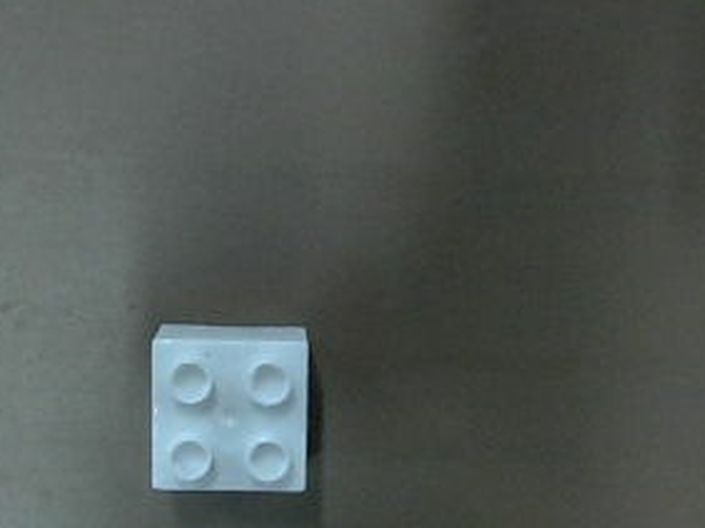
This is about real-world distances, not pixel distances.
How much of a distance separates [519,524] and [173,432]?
3.22 inches

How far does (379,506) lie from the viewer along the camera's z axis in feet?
0.834

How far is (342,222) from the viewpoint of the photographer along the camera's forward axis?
0.247m

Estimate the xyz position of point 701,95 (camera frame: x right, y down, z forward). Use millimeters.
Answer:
(73, -35, 249)

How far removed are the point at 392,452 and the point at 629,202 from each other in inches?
2.91

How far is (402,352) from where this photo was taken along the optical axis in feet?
0.823

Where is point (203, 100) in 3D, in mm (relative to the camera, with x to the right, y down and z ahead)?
(-31, -34, 242)

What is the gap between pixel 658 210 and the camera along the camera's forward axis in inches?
9.87

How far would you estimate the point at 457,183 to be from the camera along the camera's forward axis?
9.74 inches

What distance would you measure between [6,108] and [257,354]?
7.4 centimetres

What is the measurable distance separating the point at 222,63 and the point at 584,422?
11.0cm

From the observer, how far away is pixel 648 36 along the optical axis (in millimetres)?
246

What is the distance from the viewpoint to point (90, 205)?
0.797 ft

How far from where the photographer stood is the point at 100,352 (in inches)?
9.71

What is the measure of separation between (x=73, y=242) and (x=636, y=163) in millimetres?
121

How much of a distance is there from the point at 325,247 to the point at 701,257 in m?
0.081

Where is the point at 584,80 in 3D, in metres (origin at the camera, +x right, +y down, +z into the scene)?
(0.048, -0.038, 0.247)

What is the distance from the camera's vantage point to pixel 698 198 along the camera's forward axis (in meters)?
0.251
